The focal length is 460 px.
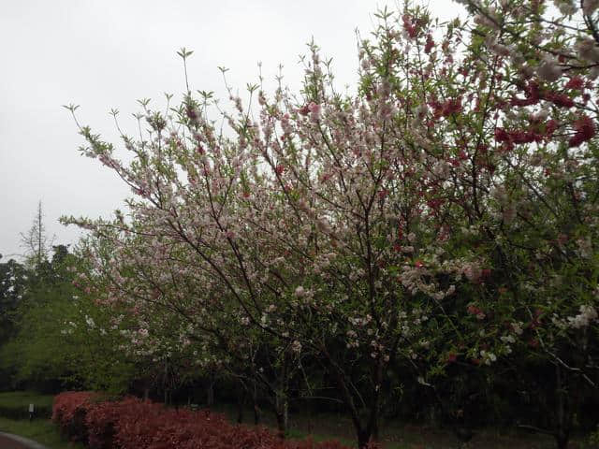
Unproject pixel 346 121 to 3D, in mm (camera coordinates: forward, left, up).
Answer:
(4441, -461, 1009)

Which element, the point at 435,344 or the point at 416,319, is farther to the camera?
the point at 435,344

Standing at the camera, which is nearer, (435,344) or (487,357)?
(487,357)

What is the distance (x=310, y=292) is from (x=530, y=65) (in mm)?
2990

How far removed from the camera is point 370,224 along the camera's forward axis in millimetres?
5215

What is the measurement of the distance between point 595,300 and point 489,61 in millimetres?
2168

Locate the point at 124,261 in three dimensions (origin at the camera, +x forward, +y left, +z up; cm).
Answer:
(898, 344, -73)

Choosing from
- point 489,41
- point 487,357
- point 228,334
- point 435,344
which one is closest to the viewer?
point 489,41

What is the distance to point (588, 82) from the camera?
3.23 meters

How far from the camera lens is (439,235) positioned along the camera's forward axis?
16.0 ft

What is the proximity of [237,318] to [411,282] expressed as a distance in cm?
372

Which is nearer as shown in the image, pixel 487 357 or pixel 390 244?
pixel 487 357

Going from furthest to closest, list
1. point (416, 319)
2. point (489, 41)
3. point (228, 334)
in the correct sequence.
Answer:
point (228, 334) > point (416, 319) > point (489, 41)

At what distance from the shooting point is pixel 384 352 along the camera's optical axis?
561cm

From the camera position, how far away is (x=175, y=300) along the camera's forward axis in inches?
292

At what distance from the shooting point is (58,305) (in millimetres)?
21641

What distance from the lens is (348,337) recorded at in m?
6.02

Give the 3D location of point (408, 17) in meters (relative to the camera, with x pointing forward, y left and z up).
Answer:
(4.28, -1.03, 1.95)

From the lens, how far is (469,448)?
12797 mm

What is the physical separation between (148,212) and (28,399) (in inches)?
1149

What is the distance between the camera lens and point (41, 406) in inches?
933

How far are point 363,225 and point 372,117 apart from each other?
1.29 m

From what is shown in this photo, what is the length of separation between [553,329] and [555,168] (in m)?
1.36
